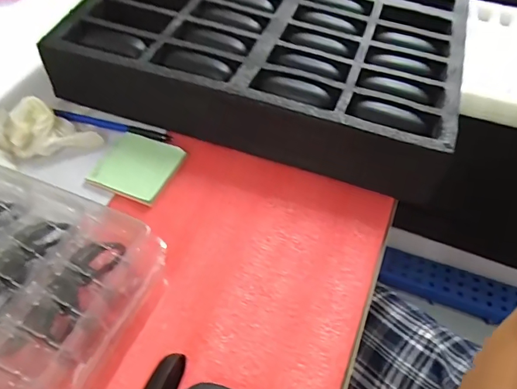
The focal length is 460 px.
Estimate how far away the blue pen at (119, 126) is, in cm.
51.3
